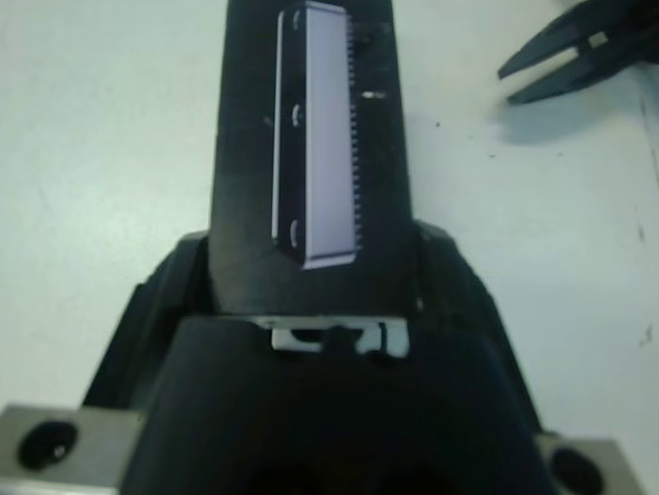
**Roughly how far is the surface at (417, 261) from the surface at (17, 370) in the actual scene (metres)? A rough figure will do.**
0.17 m.

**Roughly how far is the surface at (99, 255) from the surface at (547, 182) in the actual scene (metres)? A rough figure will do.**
0.22 m.

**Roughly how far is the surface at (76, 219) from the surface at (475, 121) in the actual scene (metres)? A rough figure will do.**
0.20 m.

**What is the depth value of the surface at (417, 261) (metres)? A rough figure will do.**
0.10 m.

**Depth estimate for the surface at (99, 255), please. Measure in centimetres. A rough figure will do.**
15 cm.

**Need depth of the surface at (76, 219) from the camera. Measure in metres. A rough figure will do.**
0.15 m.

